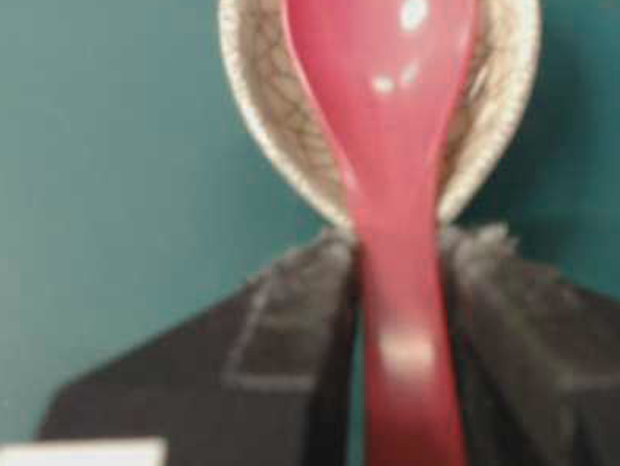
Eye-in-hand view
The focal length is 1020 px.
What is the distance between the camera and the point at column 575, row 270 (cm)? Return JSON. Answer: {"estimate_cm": 19.7}
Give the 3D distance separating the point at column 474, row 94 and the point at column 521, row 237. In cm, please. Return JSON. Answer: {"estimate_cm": 3.0}
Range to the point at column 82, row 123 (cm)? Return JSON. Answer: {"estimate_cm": 22.0}
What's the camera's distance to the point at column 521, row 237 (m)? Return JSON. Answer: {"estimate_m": 0.200}
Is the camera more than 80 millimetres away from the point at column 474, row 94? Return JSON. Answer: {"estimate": true}
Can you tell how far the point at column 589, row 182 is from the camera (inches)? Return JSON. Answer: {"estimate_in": 8.1}
